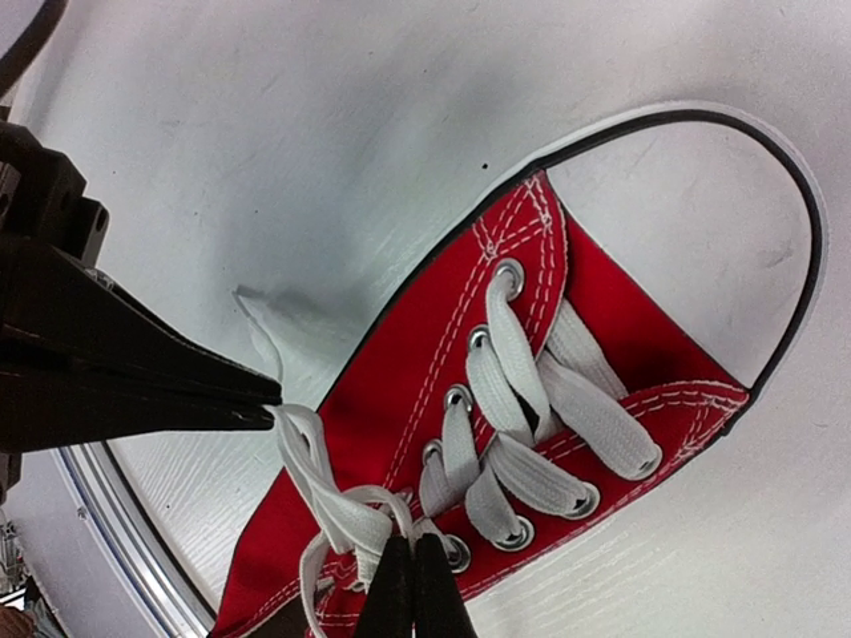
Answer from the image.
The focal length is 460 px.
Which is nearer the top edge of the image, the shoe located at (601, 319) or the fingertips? the shoe located at (601, 319)
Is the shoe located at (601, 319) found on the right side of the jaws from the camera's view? yes
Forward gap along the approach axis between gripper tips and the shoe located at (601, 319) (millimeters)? 20
